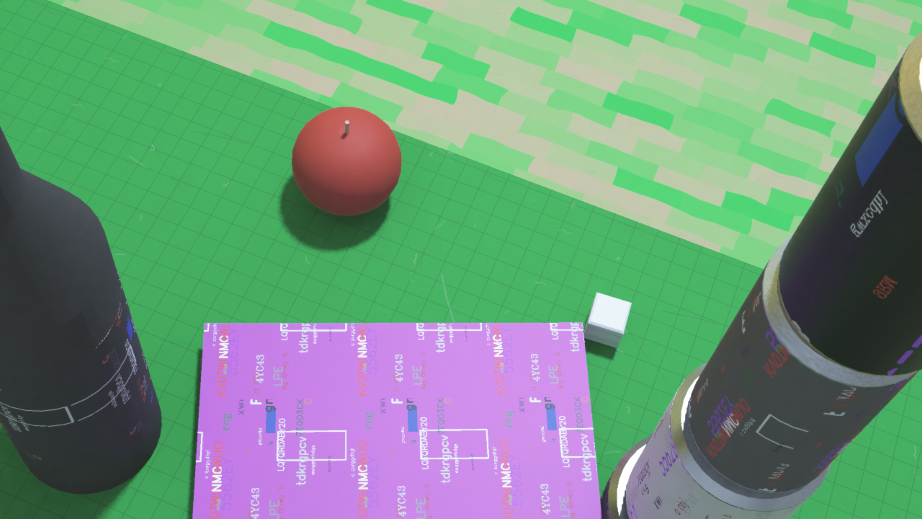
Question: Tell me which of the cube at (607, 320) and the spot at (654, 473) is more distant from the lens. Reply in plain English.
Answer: The cube at (607, 320) is more distant.

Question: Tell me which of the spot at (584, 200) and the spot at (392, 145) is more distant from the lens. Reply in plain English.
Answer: The spot at (584, 200) is more distant.

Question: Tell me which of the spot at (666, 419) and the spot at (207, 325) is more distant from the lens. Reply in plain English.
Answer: The spot at (207, 325) is more distant.

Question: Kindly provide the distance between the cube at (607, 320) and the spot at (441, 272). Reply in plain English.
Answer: Roughly 10.3 centimetres.

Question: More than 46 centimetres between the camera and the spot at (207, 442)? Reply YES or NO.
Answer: YES.

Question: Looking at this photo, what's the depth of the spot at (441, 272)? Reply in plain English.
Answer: The camera is 75.6 centimetres from the spot at (441, 272).

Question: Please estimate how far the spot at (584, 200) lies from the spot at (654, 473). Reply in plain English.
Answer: Just about 111.8 centimetres.

